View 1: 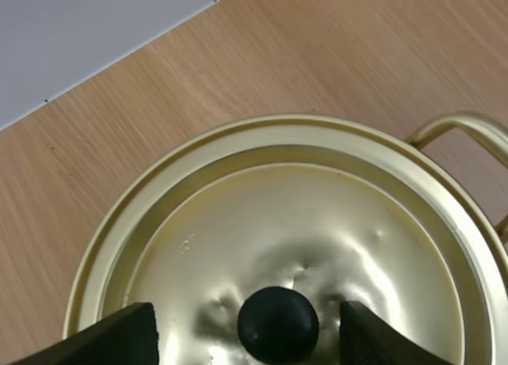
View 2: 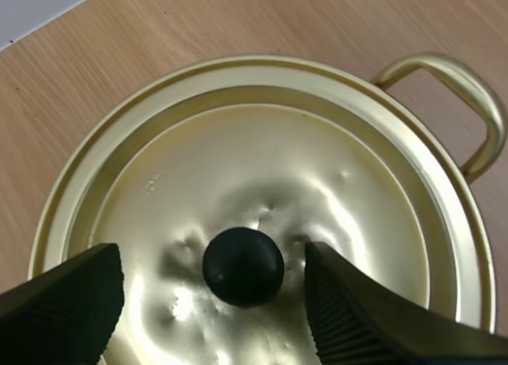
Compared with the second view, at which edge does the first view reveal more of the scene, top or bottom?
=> top
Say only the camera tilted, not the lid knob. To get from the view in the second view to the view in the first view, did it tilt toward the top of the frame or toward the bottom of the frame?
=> toward the top of the frame
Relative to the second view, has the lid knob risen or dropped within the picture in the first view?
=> dropped
